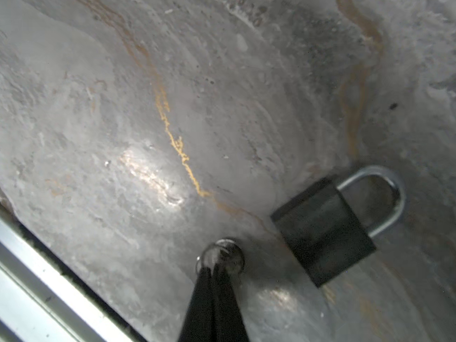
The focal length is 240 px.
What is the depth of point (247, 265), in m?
0.107
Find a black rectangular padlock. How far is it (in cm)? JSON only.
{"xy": [326, 237], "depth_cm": 9.2}
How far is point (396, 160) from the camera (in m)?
0.100
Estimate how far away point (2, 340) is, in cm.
12.0
